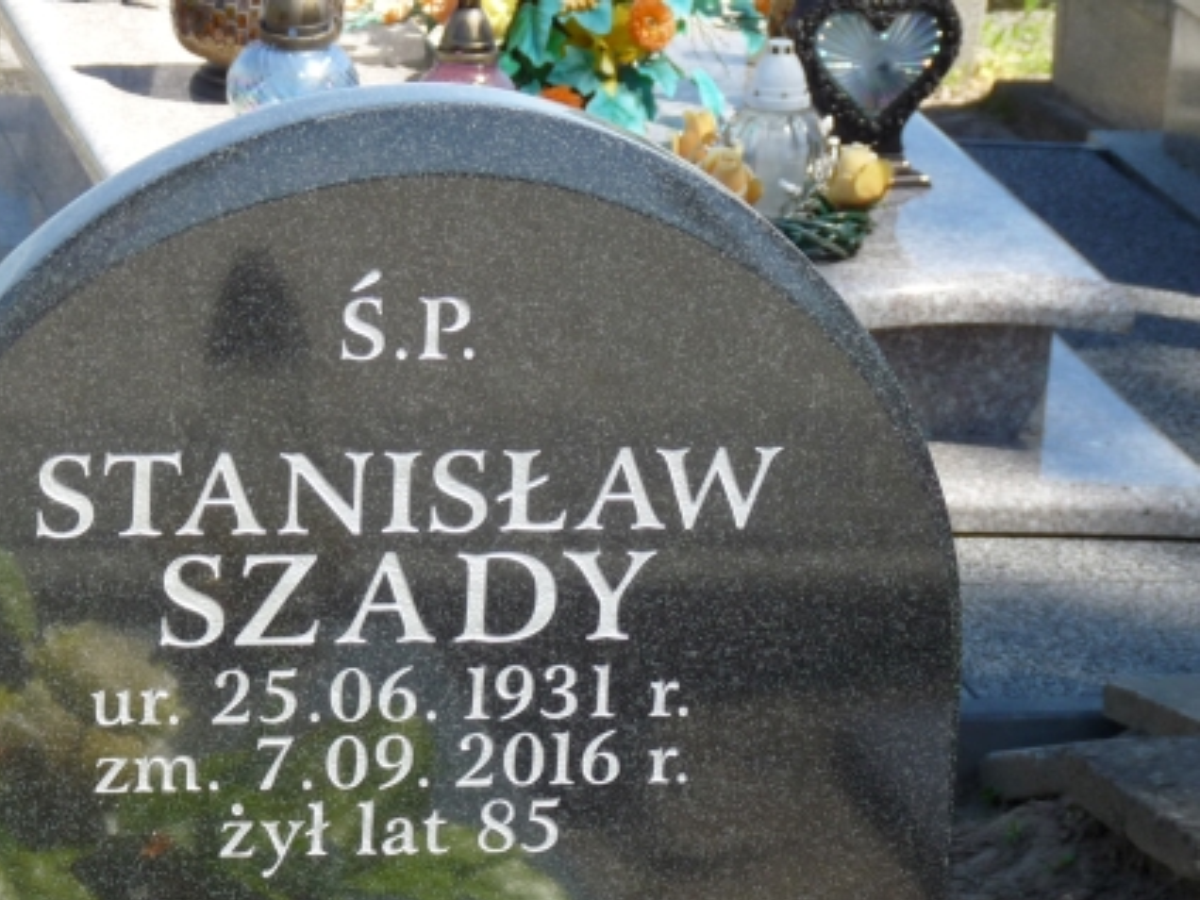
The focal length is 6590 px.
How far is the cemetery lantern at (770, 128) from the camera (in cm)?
578.0
